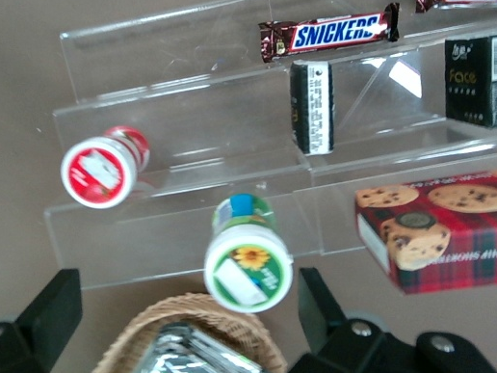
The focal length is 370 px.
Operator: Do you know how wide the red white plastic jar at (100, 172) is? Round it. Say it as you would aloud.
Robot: five centimetres
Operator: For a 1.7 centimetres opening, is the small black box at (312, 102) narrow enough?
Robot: no
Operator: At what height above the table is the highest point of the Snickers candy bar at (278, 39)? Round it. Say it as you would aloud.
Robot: five centimetres
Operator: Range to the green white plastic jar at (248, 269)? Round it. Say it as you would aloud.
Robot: twenty-three centimetres
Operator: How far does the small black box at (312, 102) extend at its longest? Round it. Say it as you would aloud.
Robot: eight centimetres
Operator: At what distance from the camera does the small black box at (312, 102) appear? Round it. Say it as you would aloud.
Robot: thirty centimetres
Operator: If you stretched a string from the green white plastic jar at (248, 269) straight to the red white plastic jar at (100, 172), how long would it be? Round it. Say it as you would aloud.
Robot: thirteen centimetres
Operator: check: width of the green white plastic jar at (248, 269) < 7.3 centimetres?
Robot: yes
